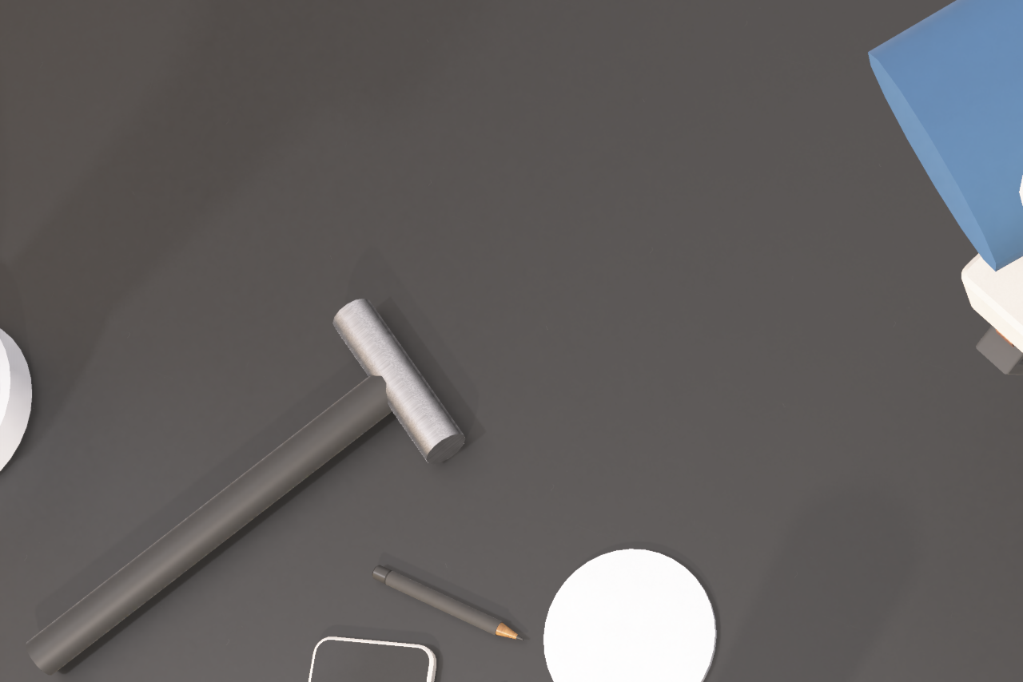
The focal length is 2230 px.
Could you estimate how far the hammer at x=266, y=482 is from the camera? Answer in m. roughly 1.33 meters
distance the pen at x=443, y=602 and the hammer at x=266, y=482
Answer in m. roughly 0.13 meters
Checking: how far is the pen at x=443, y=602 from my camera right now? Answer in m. roughly 1.28 meters
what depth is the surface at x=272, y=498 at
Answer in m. roughly 1.33 meters
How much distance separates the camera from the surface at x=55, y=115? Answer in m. roughly 1.49 meters
